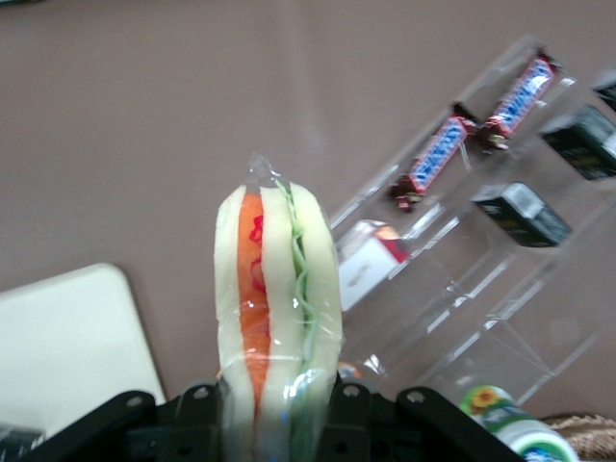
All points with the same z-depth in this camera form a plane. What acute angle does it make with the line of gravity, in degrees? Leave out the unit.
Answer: 88
